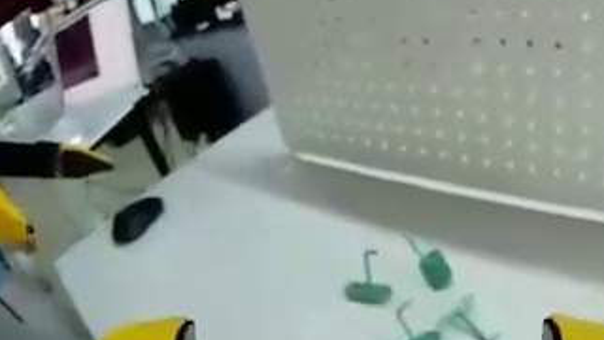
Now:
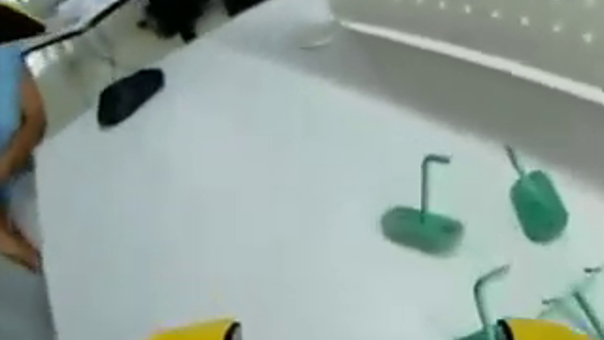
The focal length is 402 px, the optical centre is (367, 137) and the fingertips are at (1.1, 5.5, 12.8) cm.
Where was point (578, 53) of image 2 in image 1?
[490, 168]
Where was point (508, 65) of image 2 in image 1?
[430, 183]
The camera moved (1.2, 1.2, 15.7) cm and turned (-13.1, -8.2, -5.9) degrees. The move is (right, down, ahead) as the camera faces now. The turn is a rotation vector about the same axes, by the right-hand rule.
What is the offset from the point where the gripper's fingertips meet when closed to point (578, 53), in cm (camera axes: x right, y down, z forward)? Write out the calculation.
In image 1: (490, 168)
Lens distortion: too large to triangulate
Estimated depth ~ 25.1 cm
Right of the camera ~ 14.9 cm
Down from the camera ~ -5.9 cm
Offset = (right, down, depth) - fingertips = (14.9, -5.9, 25.1) - (1.1, 5.5, 12.8) = (13.8, -11.4, 12.3) cm
Between the fingers? no
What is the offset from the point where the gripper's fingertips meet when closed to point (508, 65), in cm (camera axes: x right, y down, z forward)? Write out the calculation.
In image 1: (430, 183)
Lens distortion: too large to triangulate
Estimated depth ~ 30.5 cm
Right of the camera ~ 11.3 cm
Down from the camera ~ -5.8 cm
Offset = (right, down, depth) - fingertips = (11.3, -5.8, 30.5) - (1.1, 5.5, 12.8) = (10.2, -11.3, 17.7) cm
Between the fingers? no
